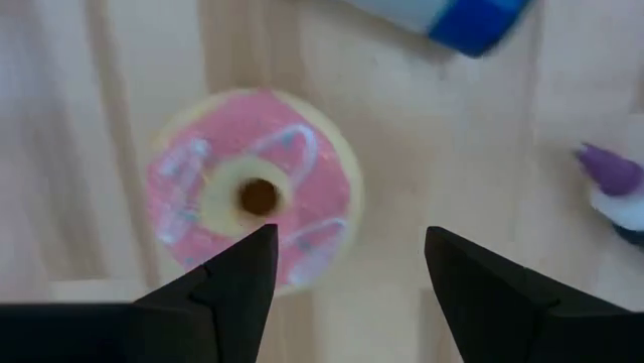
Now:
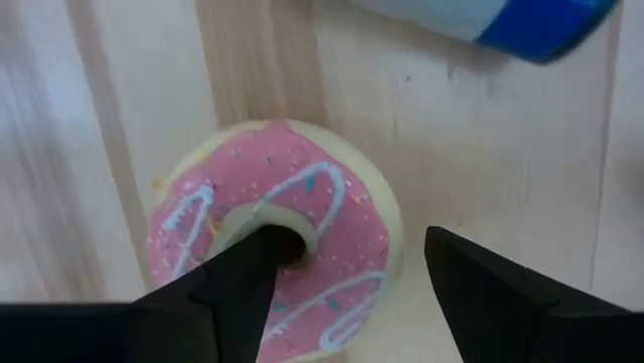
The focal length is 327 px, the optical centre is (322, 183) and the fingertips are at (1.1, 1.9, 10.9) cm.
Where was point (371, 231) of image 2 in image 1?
[336, 184]
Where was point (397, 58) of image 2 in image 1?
[365, 46]
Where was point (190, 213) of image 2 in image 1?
[185, 161]
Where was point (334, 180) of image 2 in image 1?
[307, 140]
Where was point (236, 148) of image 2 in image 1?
[227, 109]
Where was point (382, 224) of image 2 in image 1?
[345, 178]
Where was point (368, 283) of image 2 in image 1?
[333, 227]
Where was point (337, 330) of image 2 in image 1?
[305, 266]
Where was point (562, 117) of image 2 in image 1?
[494, 102]
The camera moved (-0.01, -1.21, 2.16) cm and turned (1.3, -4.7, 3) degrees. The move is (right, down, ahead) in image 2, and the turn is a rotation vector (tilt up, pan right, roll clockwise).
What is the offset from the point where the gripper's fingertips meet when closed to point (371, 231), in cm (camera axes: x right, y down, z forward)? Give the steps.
Match in image 1: (336, 184)
Lens distortion: small
Corrected for the turn = (336, 184) rotated by (-1.3, 4.7, -3) degrees = (363, 190)
Shift in y = 190 - 231 = -41 px
Pixels from centre = 190 - 183 = 7 px
Depth = (focal length × move down - pixels from centre × move ahead) / shift = (327 × (-1.21) - 7 × 2.16) / (-41) = (-395.67 - 15.12) / (-41) = -410.79 / (-41) = 10.0 cm
Right of the camera = (x - centre x) × depth / focal length = (371 - 322) × 10.0 / 327 = 1.5 cm
Down from the camera = (y - centre y) × depth / focal length = (231 - 183) × 10.0 / 327 = 1.5 cm
Offset = (right, down, depth) - fingertips = (1.5, 1.5, 10.0) - (1.1, 1.9, 10.9) = (0.4, -0.4, -0.9) cm
If I closed now, would that point be between the fingertips? yes
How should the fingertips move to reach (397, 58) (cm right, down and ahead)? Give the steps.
Match in image 1: (365, 46)
Lens distortion: small, but the shift is too small to rely on once the turn is undone
Estimated depth ≈ 10.7 cm
Right of the camera = (x - centre x) × depth / focal length = (397 - 322) × 10.7 / 327 = 2.5 cm
Down from the camera = (y - centre y) × depth / focal length = (58 - 183) × 10.7 / 327 = -4.1 cm
Offset = (right, down, depth) - fingertips = (2.5, -4.1, 10.7) - (1.1, 1.9, 10.9) = (1.4, -6.0, -0.2) cm
If I closed now, would that point be between the fingertips? no
